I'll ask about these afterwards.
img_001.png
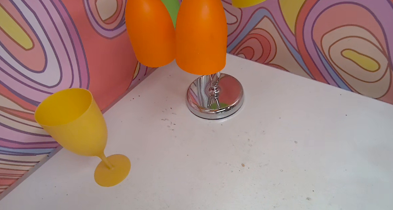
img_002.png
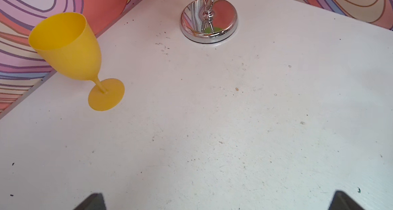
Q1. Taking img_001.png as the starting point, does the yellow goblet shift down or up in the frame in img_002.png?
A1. up

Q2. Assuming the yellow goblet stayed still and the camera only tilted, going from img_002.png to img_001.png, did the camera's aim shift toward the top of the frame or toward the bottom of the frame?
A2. toward the top of the frame

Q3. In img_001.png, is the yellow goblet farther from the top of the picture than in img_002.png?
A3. yes

